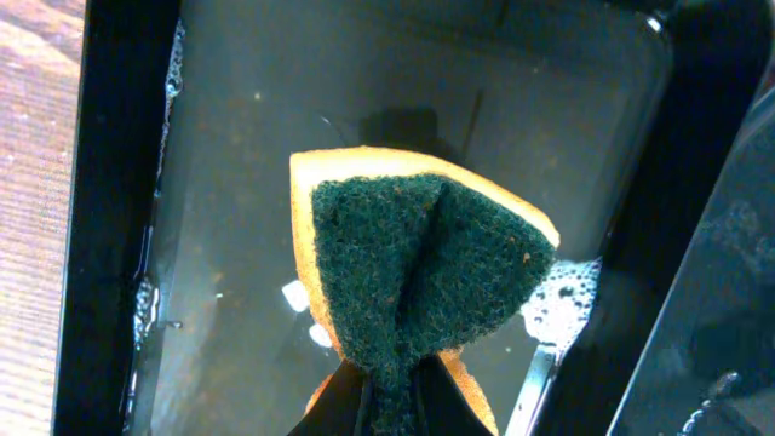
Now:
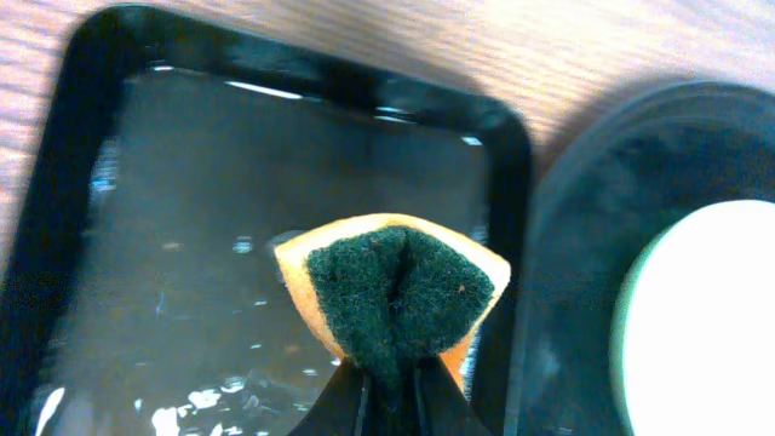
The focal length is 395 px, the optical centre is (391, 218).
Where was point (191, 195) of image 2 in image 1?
[271, 84]
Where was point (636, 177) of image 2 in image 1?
out of view
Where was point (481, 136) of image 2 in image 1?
[673, 18]
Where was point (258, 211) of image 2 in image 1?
[345, 109]
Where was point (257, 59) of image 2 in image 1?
out of view
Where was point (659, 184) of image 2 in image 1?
out of view
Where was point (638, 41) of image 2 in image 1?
out of view
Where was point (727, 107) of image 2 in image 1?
out of view
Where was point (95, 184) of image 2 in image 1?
[171, 66]
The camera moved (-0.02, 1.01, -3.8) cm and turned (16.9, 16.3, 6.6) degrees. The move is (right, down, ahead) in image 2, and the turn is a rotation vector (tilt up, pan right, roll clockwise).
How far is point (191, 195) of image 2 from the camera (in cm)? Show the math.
In image 1: (271, 84)
Lens distortion: small
Without the rotation = (271, 84) rotated by (-16.9, -16.3, -6.6) degrees = (133, 219)
Shift in x = 133 - 191 = -58 px
Pixels from centre = 133 - 391 = -258 px
Depth = (focal length · move right - pixels from centre · move ahead) / shift = (395 · (-0.02) - (-258) · (-3.8)) / (-58) = (-7.9 - 980.4) / (-58) = -988.3 / (-58) = 17.0 cm
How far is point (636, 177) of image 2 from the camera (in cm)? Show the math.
In image 1: out of view, so can't triangulate
Estimated depth ≈ 24.1 cm
